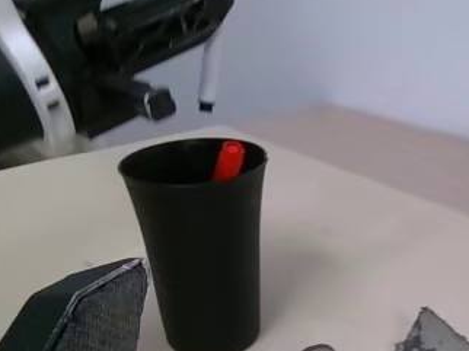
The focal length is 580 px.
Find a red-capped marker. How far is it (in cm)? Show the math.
Position in the image: (226, 160)
Edges: (226, 179), (234, 142)
Apparent size = sqrt((234 - 226)**2 + (179 - 142)**2) = 38 px
Real size ~ 1.7 cm
Distance from the camera = focal length * real size / apparent size = 580 * 1.7 / 38 = 25.9 cm
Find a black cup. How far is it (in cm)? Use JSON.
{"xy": [198, 246], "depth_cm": 28.8}
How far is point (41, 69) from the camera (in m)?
0.216
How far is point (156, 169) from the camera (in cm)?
32.3
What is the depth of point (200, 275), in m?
0.298
